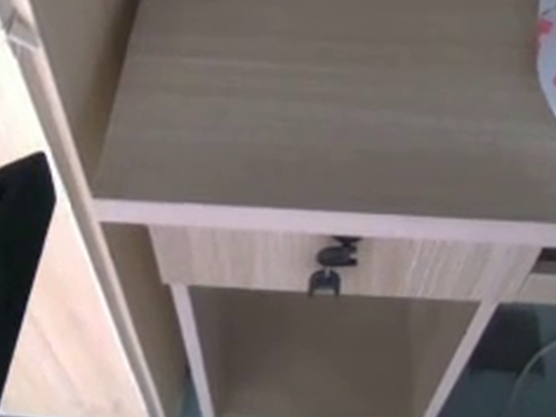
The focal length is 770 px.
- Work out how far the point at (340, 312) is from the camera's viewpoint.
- 44.8 inches from the camera.
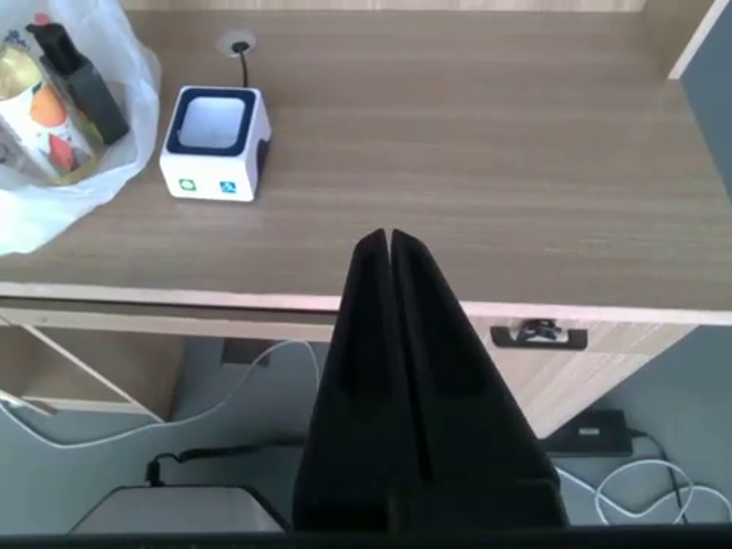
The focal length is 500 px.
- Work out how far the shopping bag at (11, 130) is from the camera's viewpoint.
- 19.0 inches from the camera.
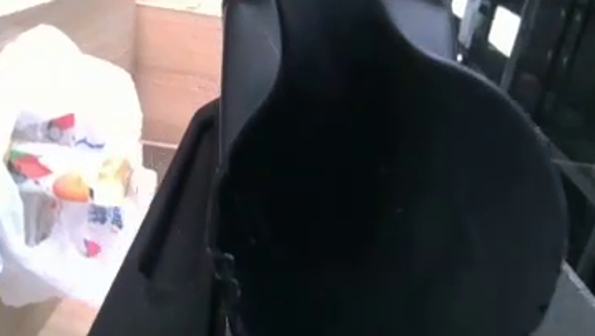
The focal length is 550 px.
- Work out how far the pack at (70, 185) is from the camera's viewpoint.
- 23.7 inches from the camera.
